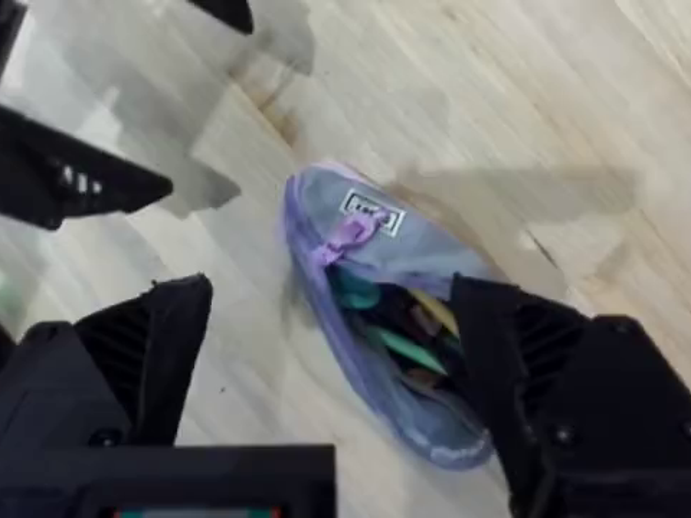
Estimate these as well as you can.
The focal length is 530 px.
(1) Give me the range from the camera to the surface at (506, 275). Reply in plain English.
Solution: In this image, the depth of the surface at (506, 275) is roughly 38.4 cm.
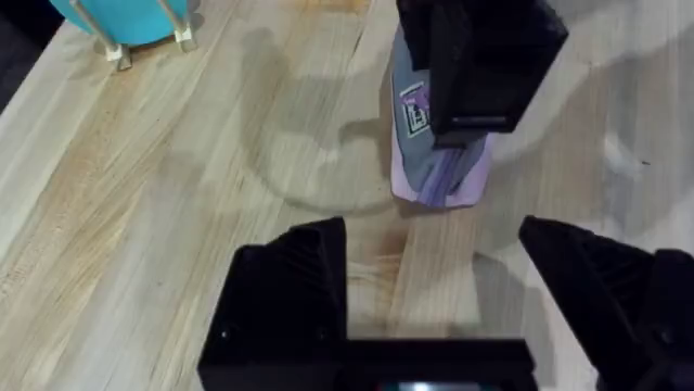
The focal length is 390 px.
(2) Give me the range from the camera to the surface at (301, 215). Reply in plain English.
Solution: In this image, the depth of the surface at (301, 215) is roughly 32.1 cm.
